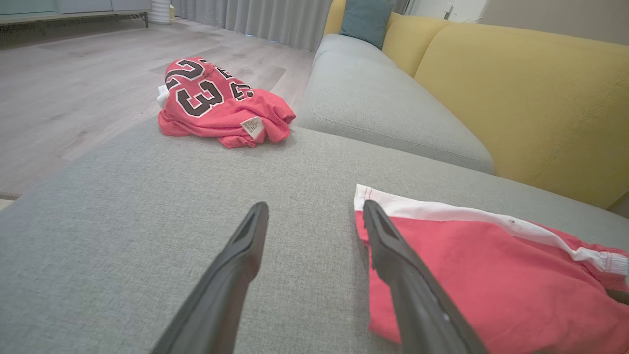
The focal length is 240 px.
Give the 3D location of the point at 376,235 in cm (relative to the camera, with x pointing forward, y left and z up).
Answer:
(8.8, -2.3, -1.8)

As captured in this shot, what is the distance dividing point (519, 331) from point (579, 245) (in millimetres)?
179

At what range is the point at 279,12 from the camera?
3.143 m

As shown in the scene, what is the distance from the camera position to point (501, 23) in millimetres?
1271

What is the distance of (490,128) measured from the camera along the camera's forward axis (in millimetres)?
754

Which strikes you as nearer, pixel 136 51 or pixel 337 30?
pixel 136 51

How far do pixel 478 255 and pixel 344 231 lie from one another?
0.127 m

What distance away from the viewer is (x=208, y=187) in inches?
9.82

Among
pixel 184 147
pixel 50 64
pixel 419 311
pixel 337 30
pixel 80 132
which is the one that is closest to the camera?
pixel 419 311

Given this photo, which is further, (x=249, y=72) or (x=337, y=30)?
(x=337, y=30)

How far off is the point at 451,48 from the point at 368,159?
112.1 cm

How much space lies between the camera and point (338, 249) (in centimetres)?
22.1

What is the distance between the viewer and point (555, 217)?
14.19 inches

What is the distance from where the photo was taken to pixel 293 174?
0.970ft

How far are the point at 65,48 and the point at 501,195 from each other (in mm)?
2396

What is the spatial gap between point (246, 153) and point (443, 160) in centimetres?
52.7

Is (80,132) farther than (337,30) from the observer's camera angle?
No

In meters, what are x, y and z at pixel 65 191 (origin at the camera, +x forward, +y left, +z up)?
(0.219, 0.239, -0.003)

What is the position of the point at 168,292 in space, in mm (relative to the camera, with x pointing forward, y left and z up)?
(166, 102, -74)

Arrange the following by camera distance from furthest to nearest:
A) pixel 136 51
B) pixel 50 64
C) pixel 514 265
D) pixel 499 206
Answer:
pixel 136 51 > pixel 50 64 > pixel 499 206 > pixel 514 265

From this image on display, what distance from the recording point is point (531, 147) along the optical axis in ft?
1.985

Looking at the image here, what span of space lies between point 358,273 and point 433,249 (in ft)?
0.239

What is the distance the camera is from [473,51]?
3.093 ft
